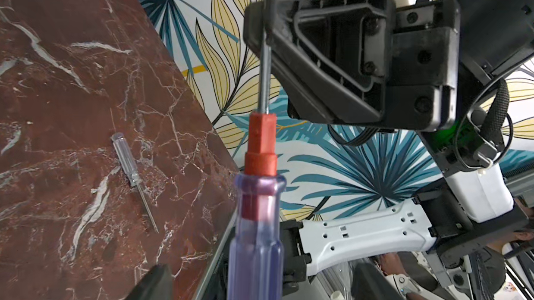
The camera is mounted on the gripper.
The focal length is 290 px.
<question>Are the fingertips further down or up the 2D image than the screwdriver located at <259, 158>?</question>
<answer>Down.</answer>
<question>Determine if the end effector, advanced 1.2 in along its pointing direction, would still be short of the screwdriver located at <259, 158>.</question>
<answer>No.</answer>
